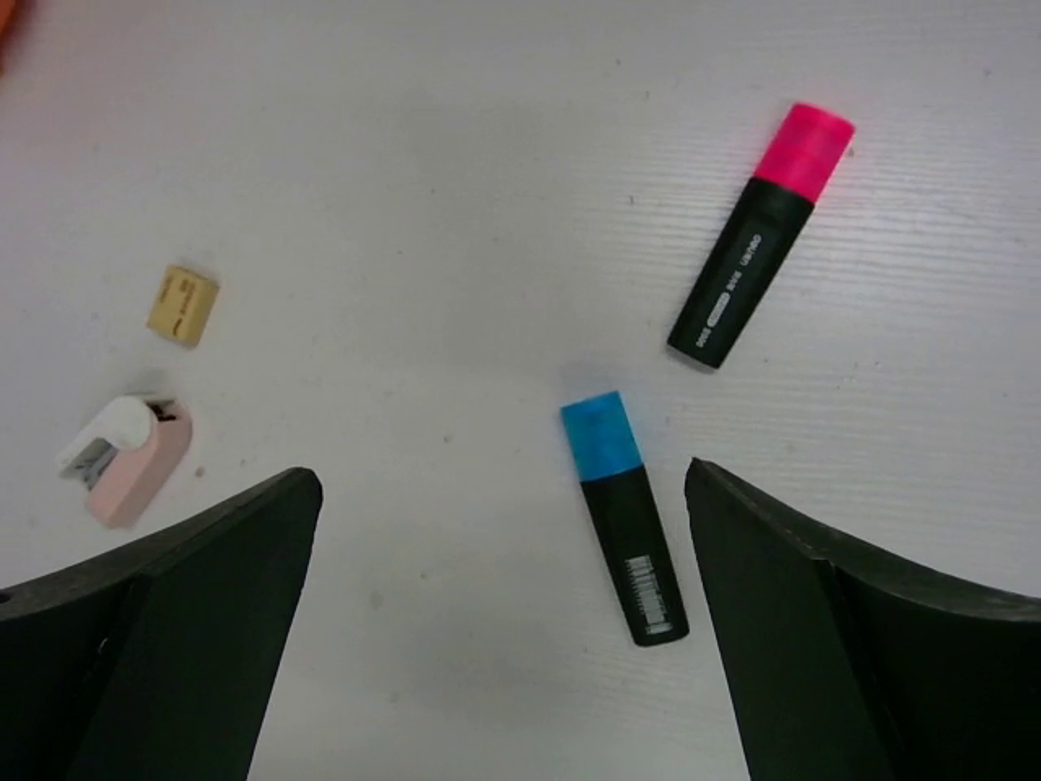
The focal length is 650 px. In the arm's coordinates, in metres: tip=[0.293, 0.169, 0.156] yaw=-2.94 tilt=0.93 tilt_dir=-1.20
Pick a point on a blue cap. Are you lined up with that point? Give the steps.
Blue cap: pixel (605, 451)
Where the gripper would land if it went straight down: (574, 450)
Gap right in the picture ≈ 0.013 m
Gap up in the picture ≈ 0.000 m
Picture right, in the arm's axes = (cos(yaw), sin(yaw)) = (cos(-2.94), sin(-2.94)) = (-0.980, -0.200)
Picture up, in the arm's axes = (-sin(yaw), cos(yaw)) = (0.200, -0.980)
Move = gap right * picture right + gap up * picture up = 0.013 * (-0.980, -0.200) + 0.000 * (0.200, -0.980) = (-0.013, -0.003) m
Goal = tip + move = (0.293, 0.169) + (-0.013, -0.003) = (0.280, 0.166) m
Distance to move = sqrt((-0.013)^2 + (-0.003)^2) = 0.013 m
Lined up (within 0.02 m)? 0.013 < 0.02, so yes
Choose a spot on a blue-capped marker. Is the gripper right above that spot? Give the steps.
Blue-capped marker: pixel (615, 487)
Where the gripper would land if it went straight down: (574, 450)
Gap right in the picture ≈ 0.016 m
Gap up in the picture ≈ -0.015 m
Picture right, in the arm's axes = (cos(yaw), sin(yaw)) = (cos(-2.94), sin(-2.94)) = (-0.980, -0.200)
Picture up, in the arm's axes = (-sin(yaw), cos(yaw)) = (0.200, -0.980)
Move = gap right * picture right + gap up * picture up = 0.016 * (-0.980, -0.200) + (-0.015) * (0.200, -0.980) = (-0.019, 0.011) m
Goal = tip + move = (0.293, 0.169) + (-0.019, 0.011) = (0.274, 0.180) m
Distance to move = sqrt((-0.019)^2 + 0.011^2) = 0.022 m
Lined up (within 0.02 m)? 0.022 >= 0.02, so no
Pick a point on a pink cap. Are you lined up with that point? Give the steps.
Pink cap: pixel (810, 142)
Where the gripper would land if it went straight down: (574, 450)
Gap right in the picture ≈ 0.093 m
Gap up in the picture ≈ 0.116 m
Picture right, in the arm's axes = (cos(yaw), sin(yaw)) = (cos(-2.94), sin(-2.94)) = (-0.980, -0.200)
Picture up, in the arm's axes = (-sin(yaw), cos(yaw)) = (0.200, -0.980)
Move = gap right * picture right + gap up * picture up = 0.093 * (-0.980, -0.200) + 0.116 * (0.200, -0.980) = (-0.068, -0.132) m
Goal = tip + move = (0.293, 0.169) + (-0.068, -0.132) = (0.225, 0.037) m
Distance to move = sqrt((-0.068)^2 + (-0.132)^2) = 0.148 m
Lined up (within 0.02 m)? 0.148 >= 0.02, so no
